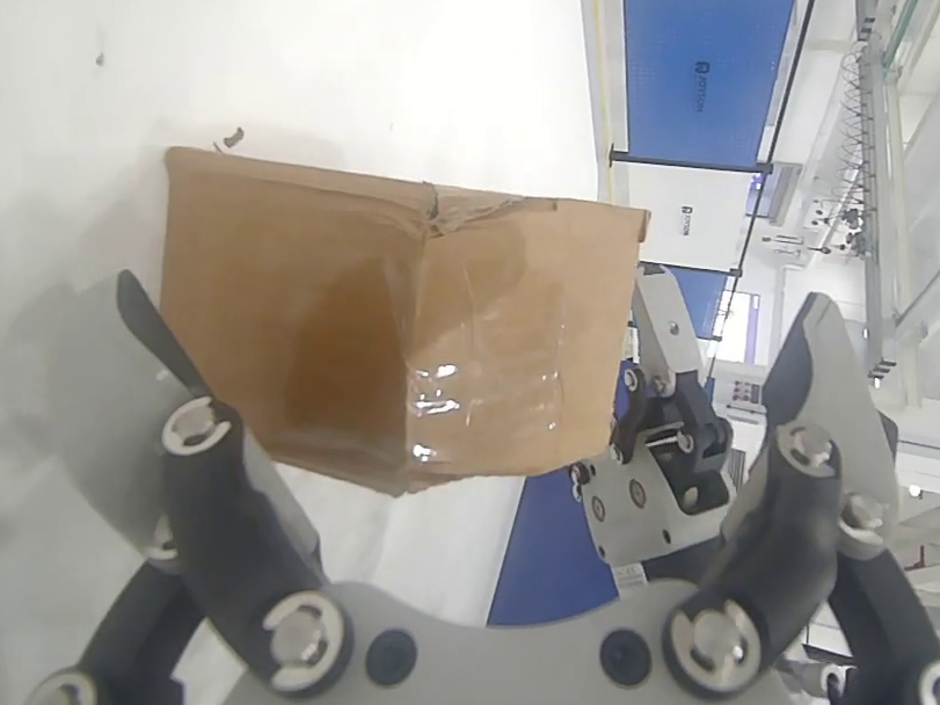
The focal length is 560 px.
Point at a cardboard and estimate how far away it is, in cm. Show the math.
Pixel: (394, 335)
Endpoints: (367, 486), (407, 182)
Span in the image = sqrt((407 - 367)^2 + (486 - 182)^2) = 307 px
True span ≈ 7.0 cm
Depth = focal length * true span / span in the image = 560 * 7.0 / 307 = 12.8 cm
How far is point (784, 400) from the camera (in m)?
0.100
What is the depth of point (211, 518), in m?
0.072
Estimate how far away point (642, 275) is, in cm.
23.8
